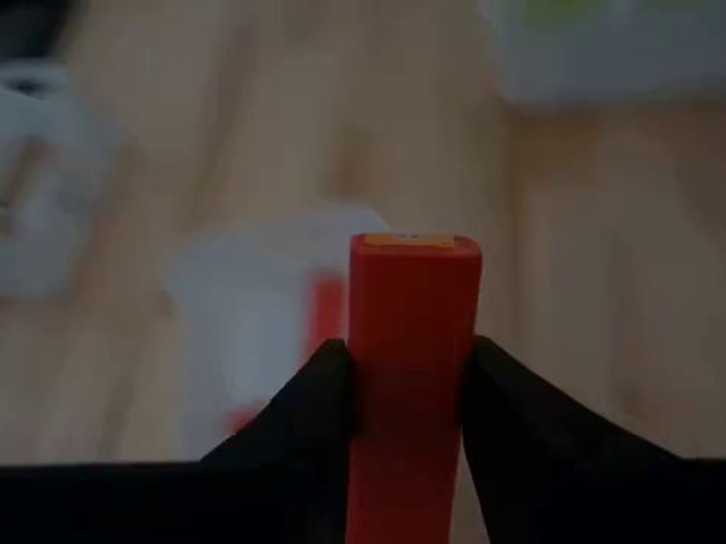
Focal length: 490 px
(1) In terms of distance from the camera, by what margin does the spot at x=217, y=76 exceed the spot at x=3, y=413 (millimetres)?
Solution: ~83 mm
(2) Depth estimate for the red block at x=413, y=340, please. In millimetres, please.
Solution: ~92 mm
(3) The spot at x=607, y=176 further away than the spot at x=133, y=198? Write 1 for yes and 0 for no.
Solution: 0
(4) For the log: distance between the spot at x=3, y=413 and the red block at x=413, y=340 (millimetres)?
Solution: ~427 mm
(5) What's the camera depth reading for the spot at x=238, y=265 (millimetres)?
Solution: ~373 mm
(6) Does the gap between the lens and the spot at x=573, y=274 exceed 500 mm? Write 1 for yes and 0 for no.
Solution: 0
